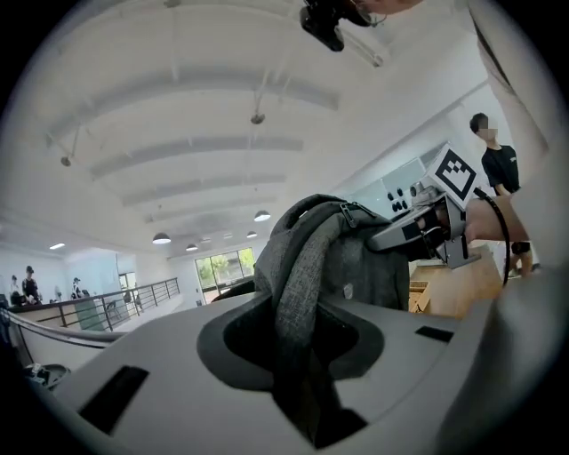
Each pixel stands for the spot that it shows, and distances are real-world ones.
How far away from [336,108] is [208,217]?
19.268ft

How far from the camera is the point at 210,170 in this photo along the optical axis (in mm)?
3275

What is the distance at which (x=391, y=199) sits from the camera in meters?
3.293

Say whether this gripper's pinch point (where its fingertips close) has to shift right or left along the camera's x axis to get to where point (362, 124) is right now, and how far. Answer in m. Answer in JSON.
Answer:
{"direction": "right", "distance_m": 1.381}

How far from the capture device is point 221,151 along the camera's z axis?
2.776 m

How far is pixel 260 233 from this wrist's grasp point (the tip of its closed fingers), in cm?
751.4

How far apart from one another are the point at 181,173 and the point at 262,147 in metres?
2.307

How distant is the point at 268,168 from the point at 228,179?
1.367 meters

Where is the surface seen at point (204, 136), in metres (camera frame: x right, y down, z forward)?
(-1.726, -1.876, 2.234)

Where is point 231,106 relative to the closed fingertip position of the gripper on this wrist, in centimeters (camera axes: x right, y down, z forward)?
(-98.3, -217.8, 169.3)

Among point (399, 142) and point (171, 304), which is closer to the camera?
point (399, 142)

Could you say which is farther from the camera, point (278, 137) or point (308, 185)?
point (308, 185)

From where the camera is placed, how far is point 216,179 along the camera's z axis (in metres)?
3.765

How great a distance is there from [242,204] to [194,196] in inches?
77.67

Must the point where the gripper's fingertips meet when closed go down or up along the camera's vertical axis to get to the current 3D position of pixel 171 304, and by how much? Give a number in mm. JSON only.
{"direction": "down", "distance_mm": 3538}

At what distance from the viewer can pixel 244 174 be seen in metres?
3.995

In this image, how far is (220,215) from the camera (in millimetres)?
5628

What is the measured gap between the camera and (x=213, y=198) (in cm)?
446.1

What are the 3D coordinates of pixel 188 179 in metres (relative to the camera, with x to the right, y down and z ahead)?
(-2.850, -1.373, 3.293)

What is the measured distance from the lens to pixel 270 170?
4195 mm

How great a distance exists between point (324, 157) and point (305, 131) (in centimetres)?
79.1

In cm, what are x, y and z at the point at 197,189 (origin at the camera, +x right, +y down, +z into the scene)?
(-274.5, -112.4, 363.3)

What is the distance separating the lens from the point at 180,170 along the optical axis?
282.3cm

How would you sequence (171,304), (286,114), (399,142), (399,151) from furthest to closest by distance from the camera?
1. (171,304)
2. (286,114)
3. (399,151)
4. (399,142)

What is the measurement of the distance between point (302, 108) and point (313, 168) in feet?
5.291

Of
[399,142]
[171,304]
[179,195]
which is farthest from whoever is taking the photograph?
[171,304]

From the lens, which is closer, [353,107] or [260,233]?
[353,107]
